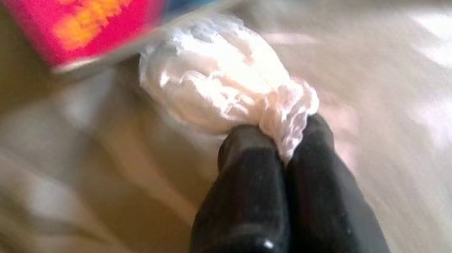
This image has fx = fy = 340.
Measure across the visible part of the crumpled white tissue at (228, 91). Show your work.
Actual span ~ 3.4 cm
Edges: (196, 126), (270, 46)
Apparent span = sqrt((270 - 196)**2 + (126 - 46)**2) = 109 px
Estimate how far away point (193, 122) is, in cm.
9.7
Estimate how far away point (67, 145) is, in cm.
10.1
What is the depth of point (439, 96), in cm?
12.4
